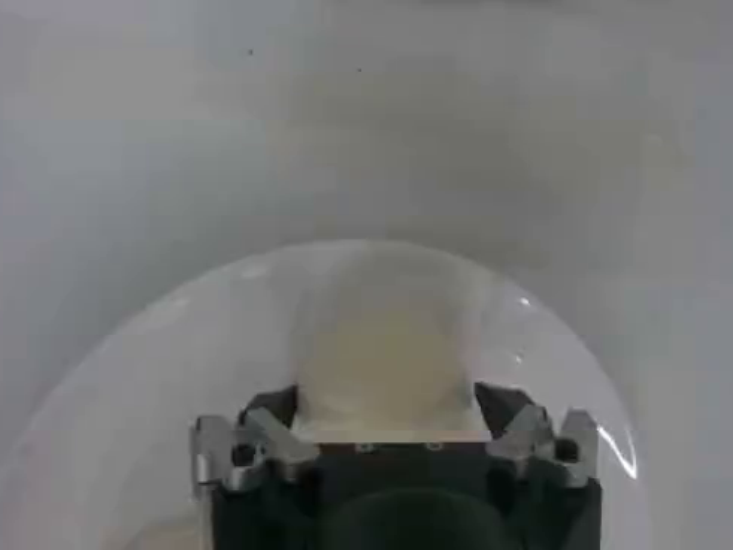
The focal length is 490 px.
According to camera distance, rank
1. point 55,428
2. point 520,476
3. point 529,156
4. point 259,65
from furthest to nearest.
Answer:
1. point 529,156
2. point 259,65
3. point 55,428
4. point 520,476

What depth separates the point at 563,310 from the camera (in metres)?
0.26

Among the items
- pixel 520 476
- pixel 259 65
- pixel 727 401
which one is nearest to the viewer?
pixel 520 476

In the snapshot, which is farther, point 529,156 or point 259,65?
point 529,156

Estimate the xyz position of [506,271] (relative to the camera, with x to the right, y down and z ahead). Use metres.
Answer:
(0.073, -0.002, 0.254)

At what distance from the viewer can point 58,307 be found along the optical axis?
20.3 cm

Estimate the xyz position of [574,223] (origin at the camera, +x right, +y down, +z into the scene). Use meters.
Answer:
(0.113, -0.028, 0.264)

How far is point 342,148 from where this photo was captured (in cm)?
23.4

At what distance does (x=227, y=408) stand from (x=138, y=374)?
1.61 inches

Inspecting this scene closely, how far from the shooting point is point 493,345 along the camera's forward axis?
0.24 metres

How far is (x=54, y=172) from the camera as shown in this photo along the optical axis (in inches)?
8.01

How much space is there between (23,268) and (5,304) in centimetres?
1.6

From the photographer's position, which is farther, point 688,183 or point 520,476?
point 688,183

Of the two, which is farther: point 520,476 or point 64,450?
point 64,450

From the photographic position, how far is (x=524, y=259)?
0.842ft

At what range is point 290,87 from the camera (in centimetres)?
22.8

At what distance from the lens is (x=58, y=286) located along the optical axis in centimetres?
20.3

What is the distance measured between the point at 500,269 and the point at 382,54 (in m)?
0.12

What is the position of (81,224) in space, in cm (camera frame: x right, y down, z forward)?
(-12.1, -2.1, 20.6)

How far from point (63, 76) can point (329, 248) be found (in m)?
0.13

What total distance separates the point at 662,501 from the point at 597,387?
96mm

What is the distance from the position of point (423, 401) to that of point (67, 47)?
0.22 metres

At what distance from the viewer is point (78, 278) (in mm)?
205
